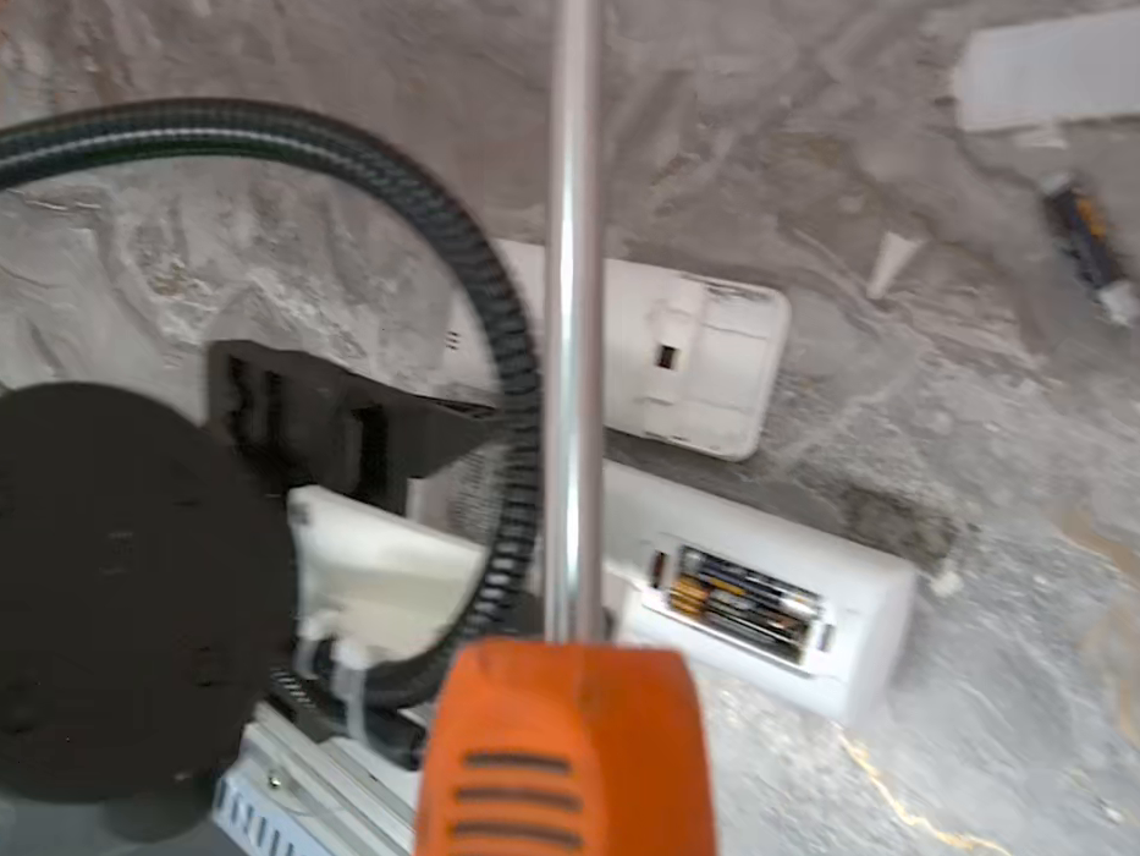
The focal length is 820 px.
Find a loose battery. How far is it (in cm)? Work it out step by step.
Pixel: (1086, 242)
Edge pixels: (1054, 185), (1134, 324)
Size in pixels = sqrt((1134 - 1054)^2 + (324 - 185)^2) = 160 px
Physical size ≈ 4.1 cm
Depth = focal length * physical size / size in pixels = 820 * 4.1 / 160 = 21.0 cm
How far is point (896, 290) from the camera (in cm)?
25.2
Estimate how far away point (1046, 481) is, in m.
0.235
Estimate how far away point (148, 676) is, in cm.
13.1
